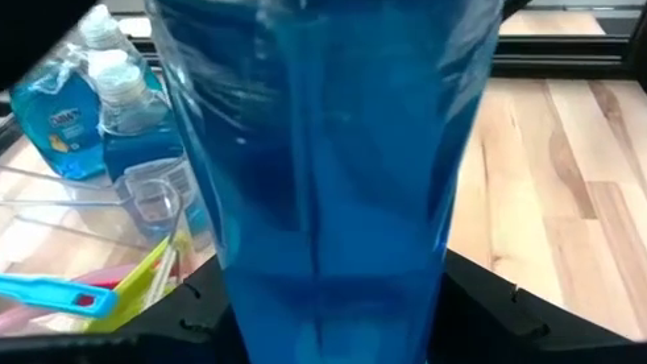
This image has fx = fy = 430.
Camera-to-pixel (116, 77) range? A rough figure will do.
Approx. 272 millimeters
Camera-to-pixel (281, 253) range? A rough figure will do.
Approx. 60 millimeters
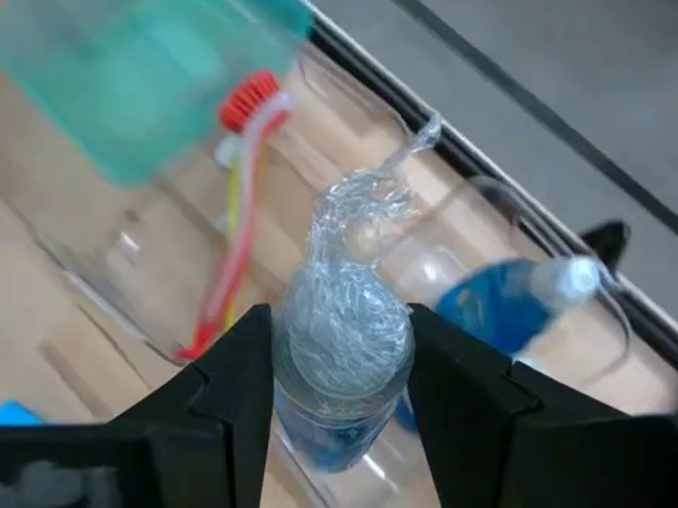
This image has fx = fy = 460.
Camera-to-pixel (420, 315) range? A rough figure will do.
Approx. 104 millimeters
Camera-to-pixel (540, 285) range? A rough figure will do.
Approx. 294 millimeters
